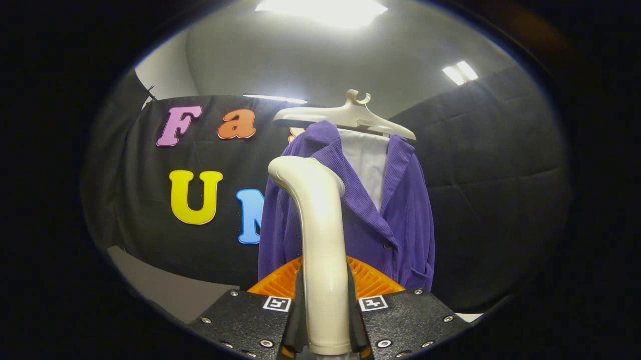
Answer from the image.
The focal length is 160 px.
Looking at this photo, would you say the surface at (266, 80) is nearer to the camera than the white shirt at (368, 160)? nope
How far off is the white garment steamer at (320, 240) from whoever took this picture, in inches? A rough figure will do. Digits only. 4
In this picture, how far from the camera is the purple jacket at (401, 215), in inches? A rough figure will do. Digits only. 12
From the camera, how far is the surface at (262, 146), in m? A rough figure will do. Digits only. 0.86
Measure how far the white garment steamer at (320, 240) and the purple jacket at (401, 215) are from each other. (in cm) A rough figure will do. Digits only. 26
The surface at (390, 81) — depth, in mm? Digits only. 1779
